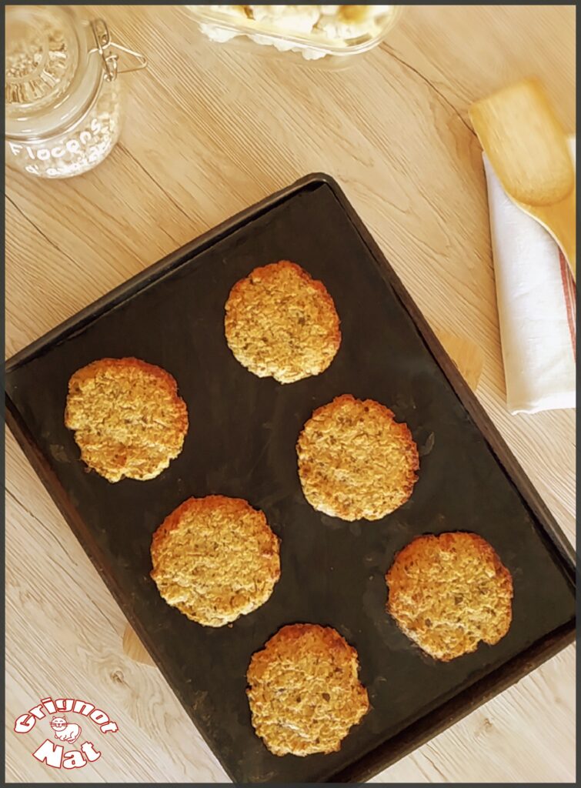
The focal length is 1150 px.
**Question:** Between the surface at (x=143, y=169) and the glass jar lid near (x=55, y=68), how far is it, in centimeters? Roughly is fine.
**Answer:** Estimated: 11 centimeters.

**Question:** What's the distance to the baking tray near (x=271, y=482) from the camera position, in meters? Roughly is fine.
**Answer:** 0.79 meters from the camera.

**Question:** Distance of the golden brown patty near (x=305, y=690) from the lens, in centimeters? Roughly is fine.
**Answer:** That's 78 centimeters.

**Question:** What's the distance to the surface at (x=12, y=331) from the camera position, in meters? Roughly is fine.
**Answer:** It's about 0.81 meters away.

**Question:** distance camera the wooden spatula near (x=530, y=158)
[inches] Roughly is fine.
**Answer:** About 32 inches from the camera.

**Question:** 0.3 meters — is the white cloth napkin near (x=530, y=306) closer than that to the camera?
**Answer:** no

